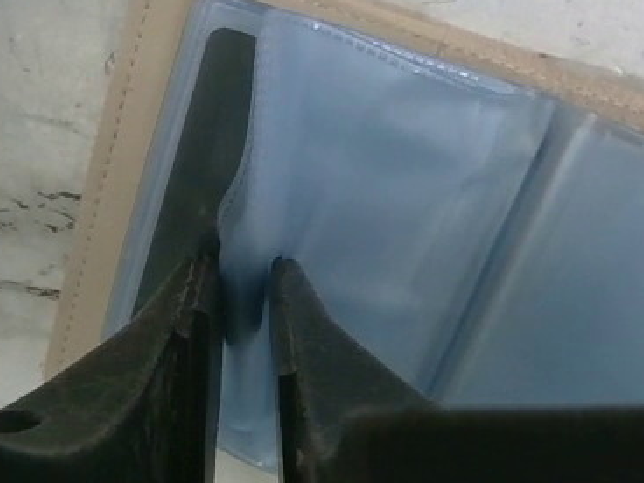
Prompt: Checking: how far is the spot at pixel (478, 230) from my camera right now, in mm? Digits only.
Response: 155

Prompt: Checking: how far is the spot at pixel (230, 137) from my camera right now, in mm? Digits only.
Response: 153

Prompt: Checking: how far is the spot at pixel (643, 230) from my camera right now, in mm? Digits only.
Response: 154

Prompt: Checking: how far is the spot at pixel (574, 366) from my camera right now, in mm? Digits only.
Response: 162

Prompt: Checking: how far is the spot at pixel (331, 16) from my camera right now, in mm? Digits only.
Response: 144

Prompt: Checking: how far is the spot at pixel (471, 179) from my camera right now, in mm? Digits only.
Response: 151

